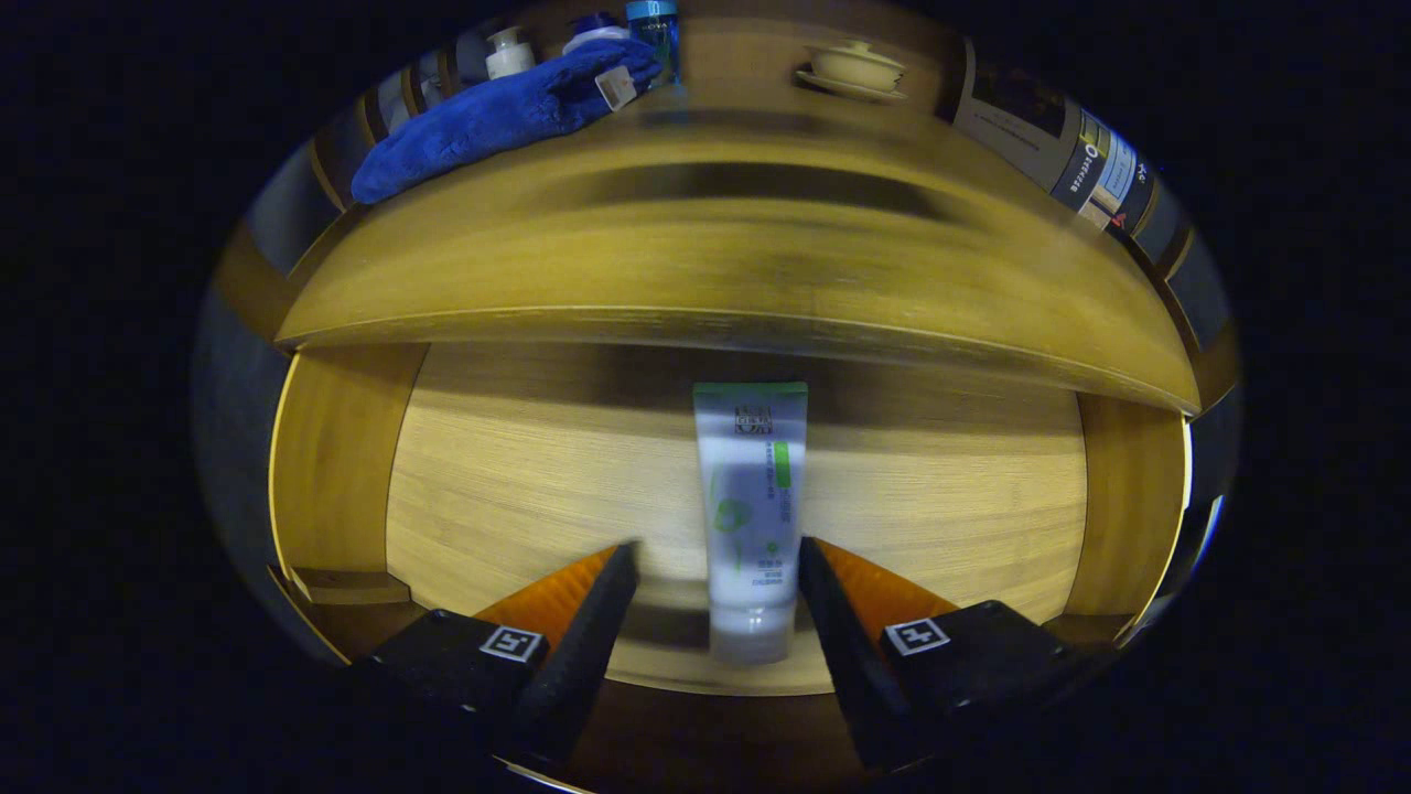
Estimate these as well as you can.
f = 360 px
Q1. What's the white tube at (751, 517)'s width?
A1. 37 millimetres

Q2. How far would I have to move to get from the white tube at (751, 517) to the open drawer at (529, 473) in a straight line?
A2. 113 millimetres

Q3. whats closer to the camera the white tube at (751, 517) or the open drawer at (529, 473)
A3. the white tube

